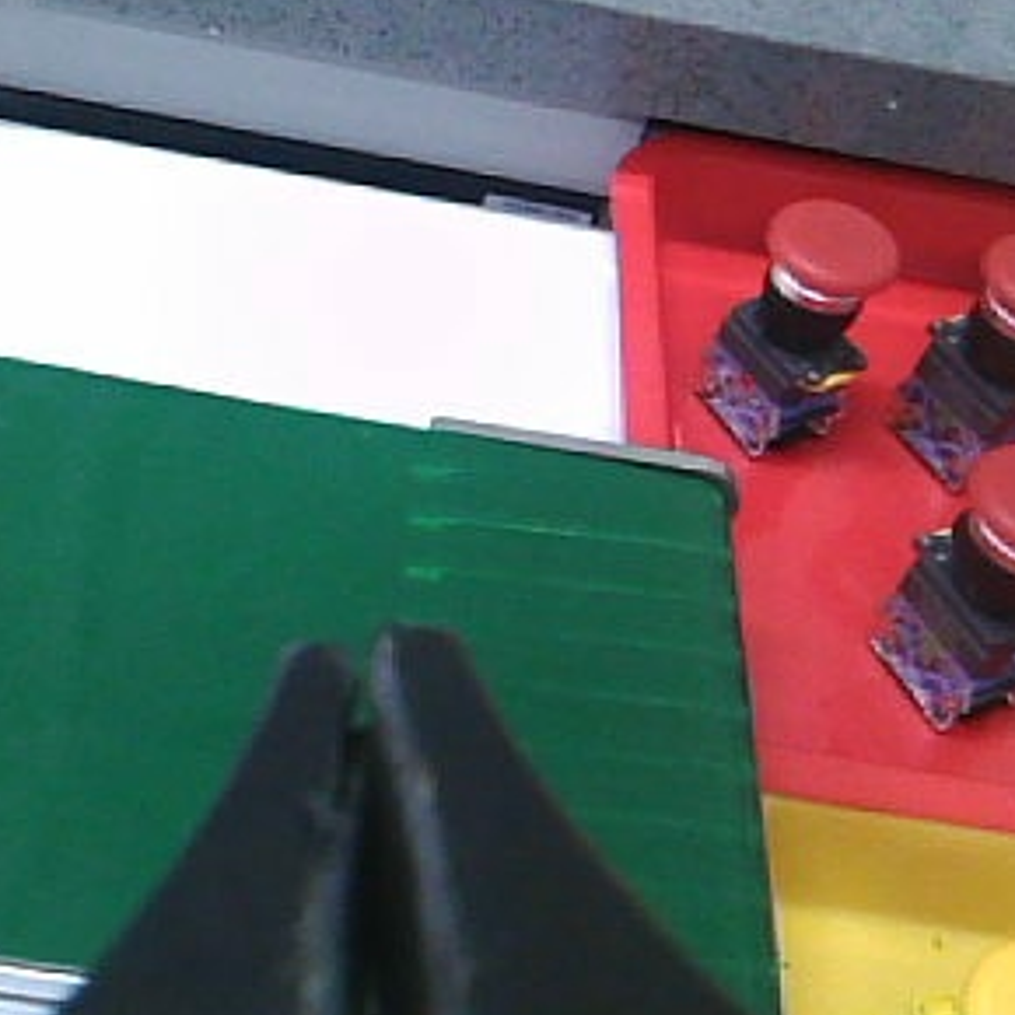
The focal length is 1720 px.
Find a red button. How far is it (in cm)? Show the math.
Location: (834, 253)
Opposite edges: (801, 200), (864, 298)
Apparent size = sqrt((864 - 801)**2 + (298 - 200)**2) = 117 px
True size ~ 3.5 cm
Depth = focal length * true size / apparent size = 1720 * 3.5 / 117 = 51.5 cm
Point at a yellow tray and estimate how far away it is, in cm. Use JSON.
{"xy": [890, 904], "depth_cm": 42.3}
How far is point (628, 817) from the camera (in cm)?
35.8
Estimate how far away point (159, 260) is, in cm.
55.8
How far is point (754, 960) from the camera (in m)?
0.341
